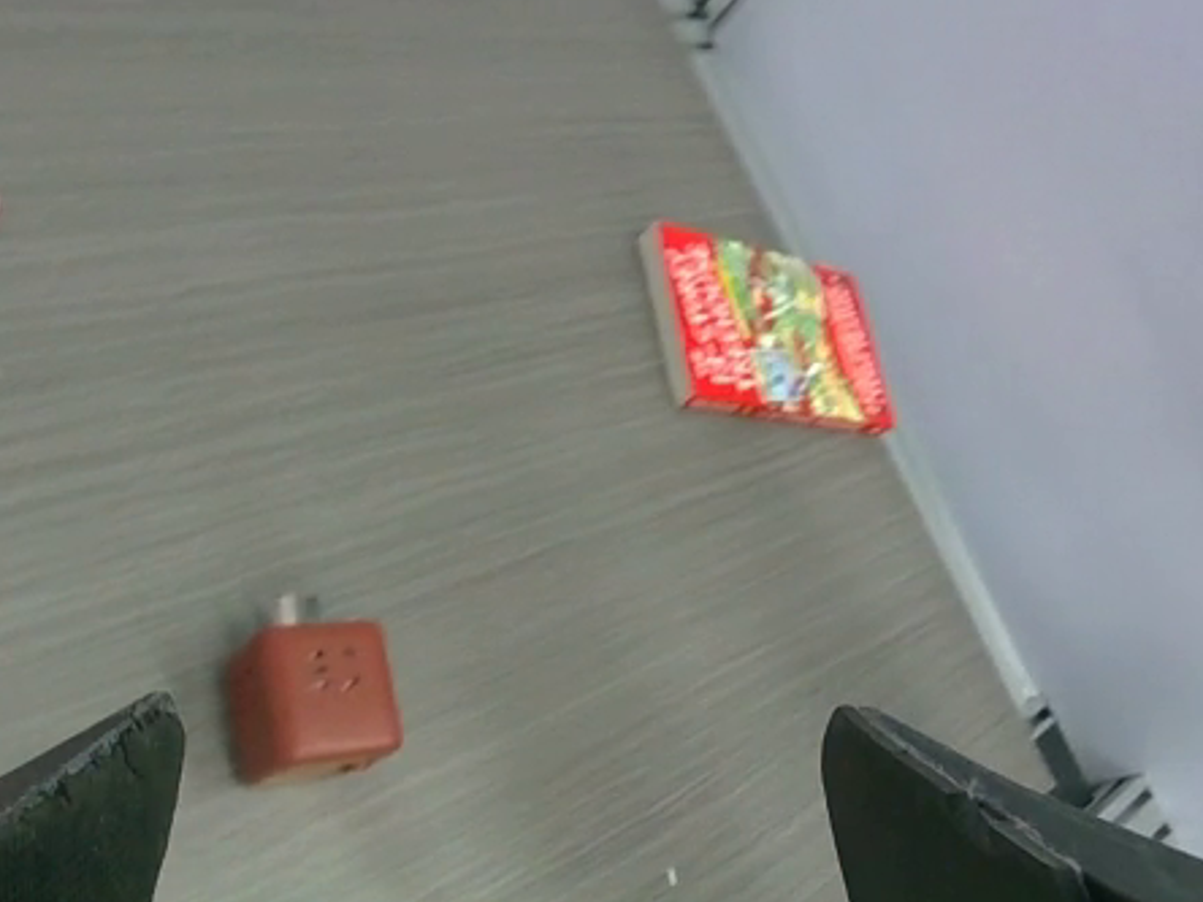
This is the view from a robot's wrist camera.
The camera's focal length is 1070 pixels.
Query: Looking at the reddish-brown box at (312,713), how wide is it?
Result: around 7.0 centimetres
